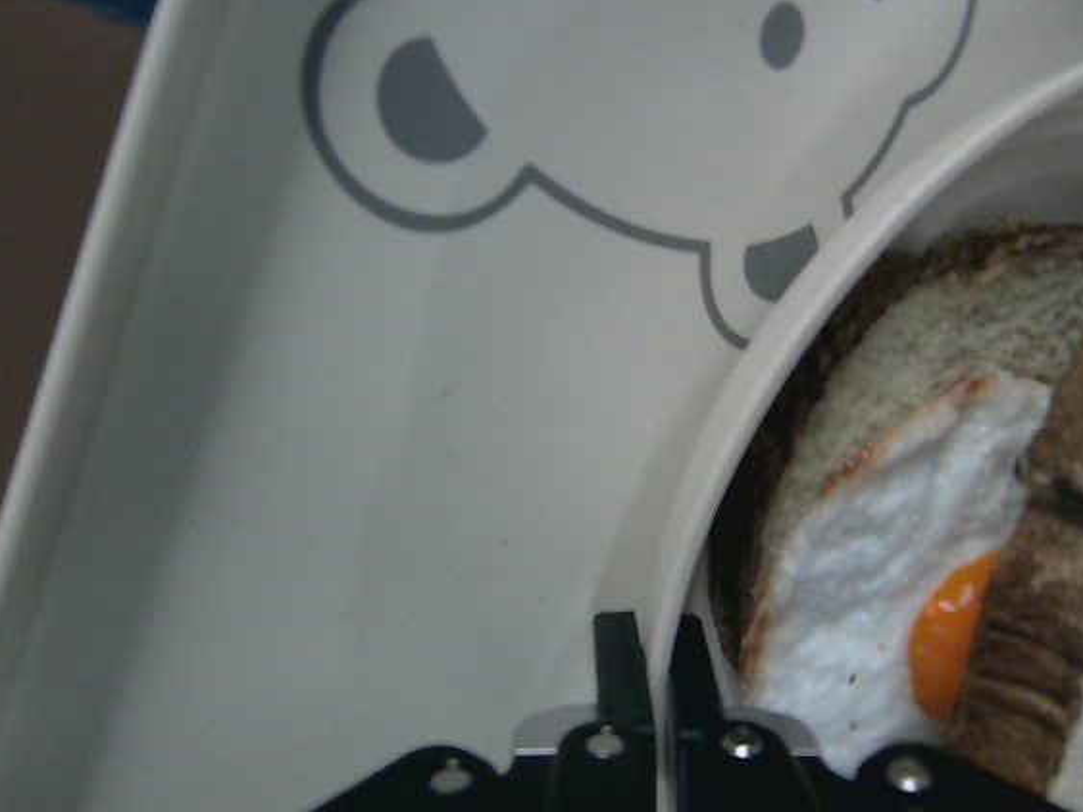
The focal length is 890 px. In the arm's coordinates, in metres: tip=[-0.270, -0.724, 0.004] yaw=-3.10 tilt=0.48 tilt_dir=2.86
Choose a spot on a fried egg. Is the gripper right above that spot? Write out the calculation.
Fried egg: pixel (880, 570)
Going straight down, the gripper lands at: (556, 581)
Offset right in the picture ≈ 0.049 m
Offset up in the picture ≈ 0.012 m
Picture right, in the arm's axes = (cos(yaw), sin(yaw)) = (cos(-3.10), sin(-3.10)) = (-0.999, -0.042)
Picture up, in the arm's axes = (-sin(yaw), cos(yaw)) = (0.042, -0.999)
Move = offset right * picture right + offset up * picture up = 0.049 * (-0.999, -0.042) + 0.012 * (0.042, -0.999) = (-0.048, -0.014) m
Target = tip + move = (-0.270, -0.724) + (-0.048, -0.014) = (-0.318, -0.738) m
Distance to move = sqrt((-0.048)^2 + (-0.014)^2) = 0.050 m
Lined up (within 0.02 m)? 0.050 >= 0.02, so no
